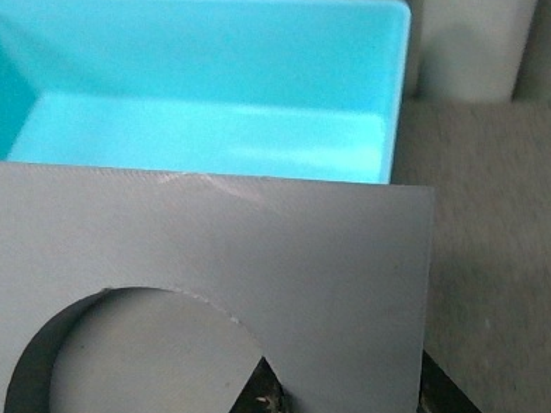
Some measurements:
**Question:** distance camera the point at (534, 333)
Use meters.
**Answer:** 0.32 m

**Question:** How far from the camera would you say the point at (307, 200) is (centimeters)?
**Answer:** 9 cm

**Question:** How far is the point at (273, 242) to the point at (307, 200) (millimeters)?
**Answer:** 8 mm

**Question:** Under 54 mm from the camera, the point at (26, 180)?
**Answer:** no

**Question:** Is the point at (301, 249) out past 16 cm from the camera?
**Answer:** no

